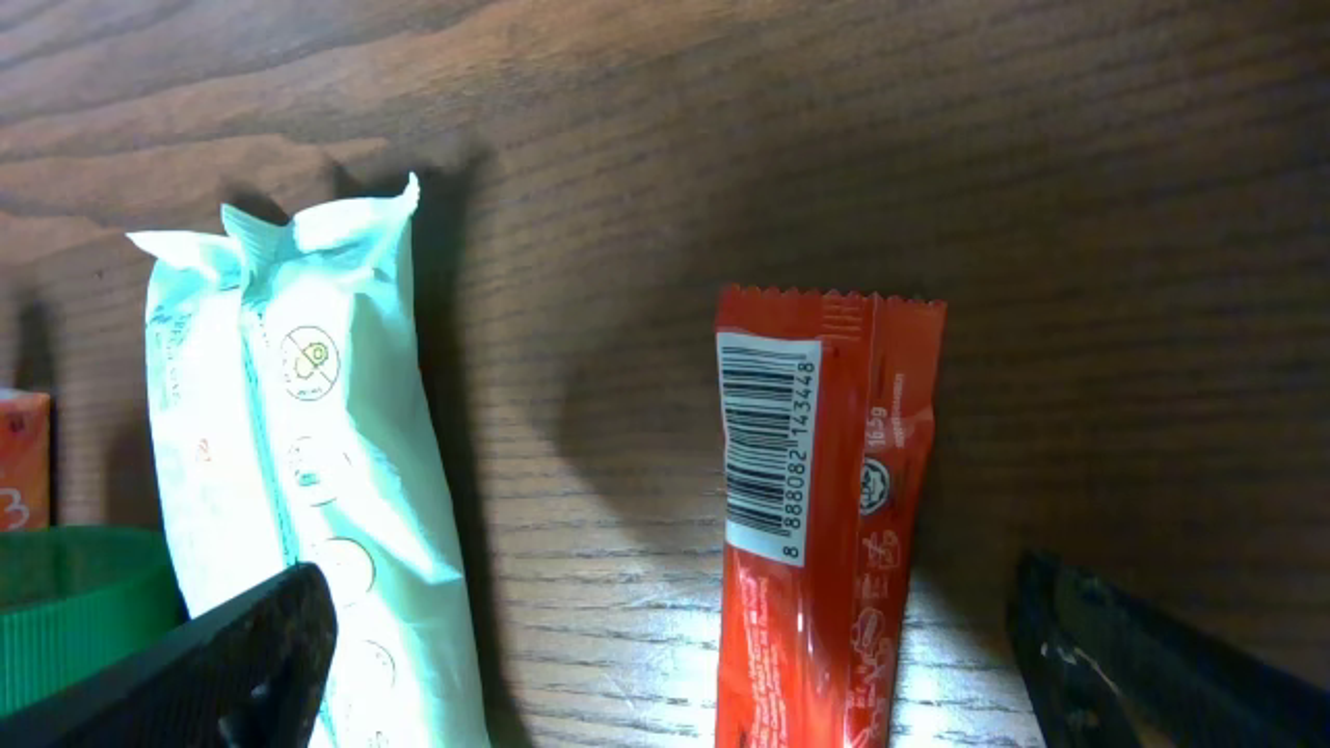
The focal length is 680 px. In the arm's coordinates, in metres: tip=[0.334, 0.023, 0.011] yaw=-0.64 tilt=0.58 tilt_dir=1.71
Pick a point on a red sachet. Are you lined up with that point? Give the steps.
Red sachet: pixel (828, 354)
Spot straight below the gripper: (716, 569)
Error right in the image ≈ 0.021 m
Error up in the image ≈ 0.037 m
Image right, in the arm's axes = (cos(yaw), sin(yaw)) = (cos(-0.64), sin(-0.64)) = (0.802, -0.597)
Image up, in the arm's axes = (-sin(yaw), cos(yaw)) = (0.597, 0.802)
Move = error right × image right + error up × image up = 0.021 × (0.802, -0.597) + 0.037 × (0.597, 0.802) = (0.039, 0.017) m
New position = tip + move = (0.334, 0.023) + (0.039, 0.017) = (0.373, 0.040) m
Distance to move = √(0.039² + 0.017²) = 0.043 m
Lined up (within 0.02 m)? 0.043 ≥ 0.02, so no
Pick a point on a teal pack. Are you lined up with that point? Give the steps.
Teal pack: pixel (294, 433)
Spot straight below the gripper: (716, 569)
Error right in the image ≈ -0.067 m
Error up in the image ≈ 0.023 m
Image right, in the arm's axes = (cos(yaw), sin(yaw)) = (cos(-0.64), sin(-0.64)) = (0.802, -0.597)
Image up, in the arm's axes = (-sin(yaw), cos(yaw)) = (0.597, 0.802)
Move = error right × image right + error up × image up = -0.067 × (0.802, -0.597) + 0.023 × (0.597, 0.802) = (-0.040, 0.058) m
New position = tip + move = (0.334, 0.023) + (-0.040, 0.058) = (0.294, 0.081) m
Distance to move = √((-0.040)² + 0.058²) = 0.070 m
Lined up (within 0.02 m)? 0.070 ≥ 0.02, so no
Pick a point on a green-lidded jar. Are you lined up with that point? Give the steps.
Green-lidded jar: pixel (90, 599)
Spot straight below the gripper: (716, 569)
Error right in the image ≈ -0.133 m
Error up in the image ≈ -0.018 m
Image right, in the arm's axes = (cos(yaw), sin(yaw)) = (cos(-0.64), sin(-0.64)) = (0.802, -0.597)
Image up, in the arm's axes = (-sin(yaw), cos(yaw)) = (0.597, 0.802)
Move = error right × image right + error up × image up = -0.133 × (0.802, -0.597) + (-0.018) × (0.597, 0.802) = (-0.117, 0.065) m
New position = tip + move = (0.334, 0.023) + (-0.117, 0.065) = (0.217, 0.088) m
Distance to move = √((-0.117)² + 0.065²) = 0.134 m
Lined up (within 0.02 m)? 0.134 ≥ 0.02, so no
